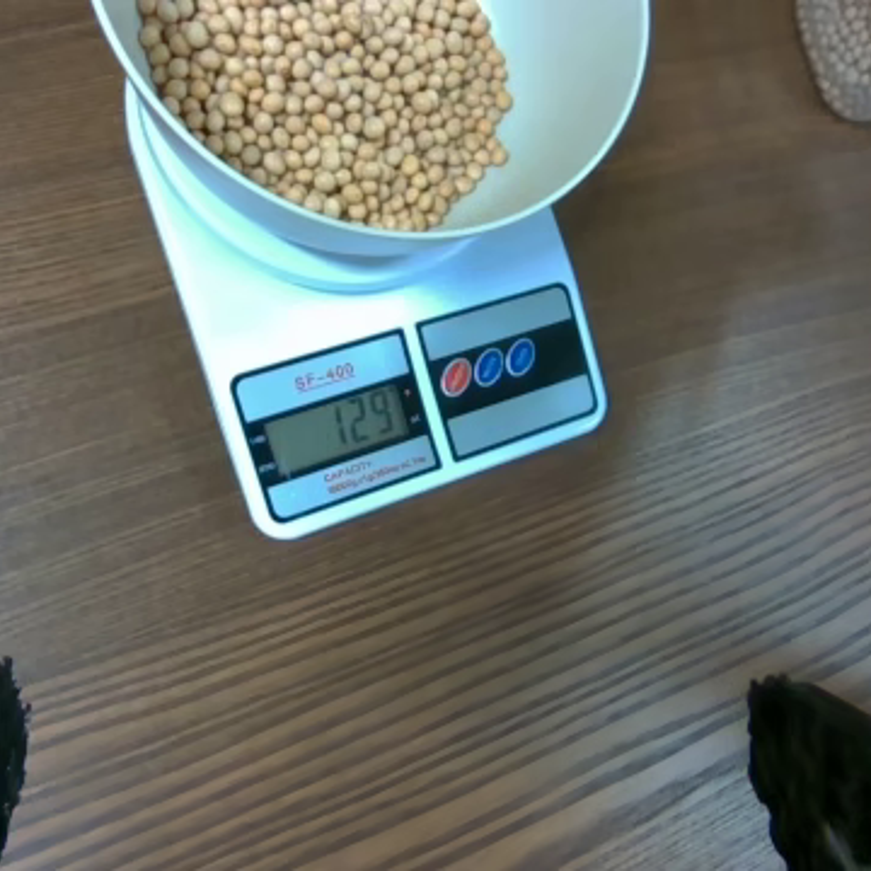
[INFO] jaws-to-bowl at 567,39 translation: right: 5.6 centimetres, up: 7.7 centimetres and forward: 23.6 centimetres
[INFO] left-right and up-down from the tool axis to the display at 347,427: left: 2.2 centimetres and down: 5.4 centimetres
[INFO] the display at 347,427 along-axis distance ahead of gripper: 19.5 centimetres
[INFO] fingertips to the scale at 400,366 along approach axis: 20.8 centimetres
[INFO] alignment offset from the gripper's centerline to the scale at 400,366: left: 0.3 centimetres and down: 3.5 centimetres
